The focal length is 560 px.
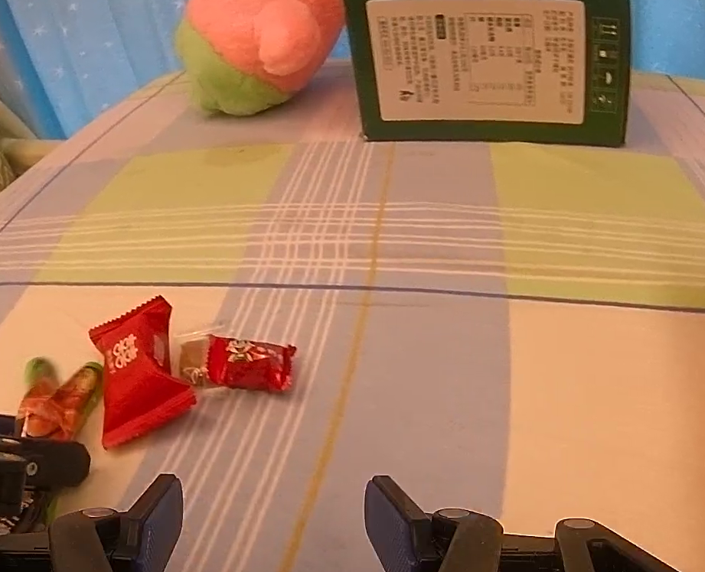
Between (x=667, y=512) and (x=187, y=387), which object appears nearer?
(x=667, y=512)

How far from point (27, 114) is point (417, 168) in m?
1.22

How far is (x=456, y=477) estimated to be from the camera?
0.20 m

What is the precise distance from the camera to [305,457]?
0.22m

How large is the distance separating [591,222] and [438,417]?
0.17 m

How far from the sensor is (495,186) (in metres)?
0.36

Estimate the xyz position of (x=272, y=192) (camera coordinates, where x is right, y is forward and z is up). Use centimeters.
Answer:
(-5.2, 38.2, 6.3)

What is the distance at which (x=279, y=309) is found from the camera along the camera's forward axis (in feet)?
0.95

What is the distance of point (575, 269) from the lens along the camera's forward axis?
0.952 ft

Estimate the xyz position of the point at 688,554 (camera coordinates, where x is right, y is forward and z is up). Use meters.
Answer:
(0.125, 0.165, -0.090)

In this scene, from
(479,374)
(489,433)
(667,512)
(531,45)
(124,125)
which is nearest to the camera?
(667,512)

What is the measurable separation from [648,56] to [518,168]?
1.437 ft

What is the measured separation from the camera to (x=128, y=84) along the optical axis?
1078 mm

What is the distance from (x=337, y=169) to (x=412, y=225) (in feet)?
0.30

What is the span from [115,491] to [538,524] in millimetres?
166

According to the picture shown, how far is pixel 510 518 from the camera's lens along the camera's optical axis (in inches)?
7.41

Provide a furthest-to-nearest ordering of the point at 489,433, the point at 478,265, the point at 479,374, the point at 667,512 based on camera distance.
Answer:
the point at 478,265 → the point at 479,374 → the point at 489,433 → the point at 667,512

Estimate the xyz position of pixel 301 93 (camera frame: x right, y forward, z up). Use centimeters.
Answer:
(-4.4, 53.6, 18.7)

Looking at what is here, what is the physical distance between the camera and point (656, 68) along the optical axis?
0.64 m

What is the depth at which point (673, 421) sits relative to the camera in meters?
0.21

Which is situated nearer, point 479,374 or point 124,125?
point 479,374

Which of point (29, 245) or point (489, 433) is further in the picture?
point (29, 245)

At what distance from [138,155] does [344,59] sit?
0.27m
